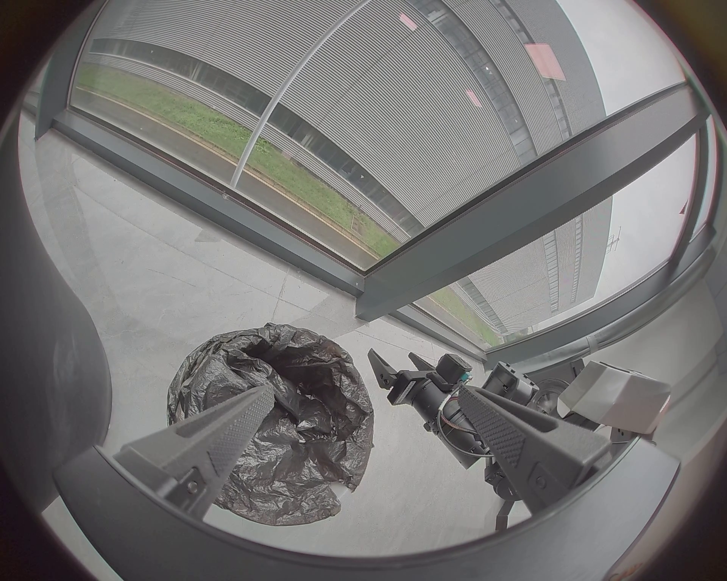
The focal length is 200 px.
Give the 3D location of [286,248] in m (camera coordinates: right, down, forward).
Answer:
(-0.211, -0.117, 0.513)

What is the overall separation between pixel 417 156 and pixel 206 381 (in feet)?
1.78

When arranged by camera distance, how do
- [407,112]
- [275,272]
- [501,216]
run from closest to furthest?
1. [407,112]
2. [501,216]
3. [275,272]

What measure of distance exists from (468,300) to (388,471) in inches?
32.49

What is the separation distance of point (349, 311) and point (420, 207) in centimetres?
39.0

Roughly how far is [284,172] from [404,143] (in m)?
0.30

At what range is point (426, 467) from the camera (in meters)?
0.57

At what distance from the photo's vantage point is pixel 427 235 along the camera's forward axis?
0.56 m

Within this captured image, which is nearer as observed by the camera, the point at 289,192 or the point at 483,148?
the point at 483,148

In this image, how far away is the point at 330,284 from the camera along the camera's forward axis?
2.093 feet

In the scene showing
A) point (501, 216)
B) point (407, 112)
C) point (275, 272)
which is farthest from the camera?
point (275, 272)

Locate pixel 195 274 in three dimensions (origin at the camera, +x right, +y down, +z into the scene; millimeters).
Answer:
(-372, -39, 353)

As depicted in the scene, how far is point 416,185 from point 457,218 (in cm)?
14.9

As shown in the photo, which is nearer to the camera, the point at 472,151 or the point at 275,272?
the point at 472,151

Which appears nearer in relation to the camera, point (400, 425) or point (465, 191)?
point (465, 191)

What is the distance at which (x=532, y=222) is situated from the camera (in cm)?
32.7

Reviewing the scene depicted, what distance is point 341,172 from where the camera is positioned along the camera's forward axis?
1.424 ft

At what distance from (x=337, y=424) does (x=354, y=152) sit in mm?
542

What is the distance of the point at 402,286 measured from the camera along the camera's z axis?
556mm

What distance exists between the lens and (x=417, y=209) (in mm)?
514

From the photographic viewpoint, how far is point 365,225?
0.56m

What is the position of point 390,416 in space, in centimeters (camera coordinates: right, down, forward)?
(9.2, 41.1, 57.7)

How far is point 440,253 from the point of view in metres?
0.50
